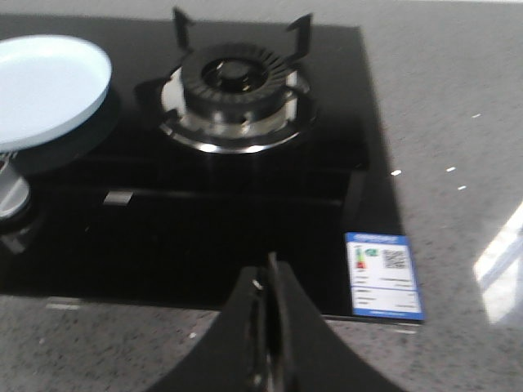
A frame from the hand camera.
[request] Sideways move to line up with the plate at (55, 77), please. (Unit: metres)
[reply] left by 0.225
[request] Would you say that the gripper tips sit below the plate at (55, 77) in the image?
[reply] yes
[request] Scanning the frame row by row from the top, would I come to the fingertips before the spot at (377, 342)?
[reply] yes
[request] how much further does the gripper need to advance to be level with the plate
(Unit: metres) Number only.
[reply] 0.352
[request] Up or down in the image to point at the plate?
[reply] up
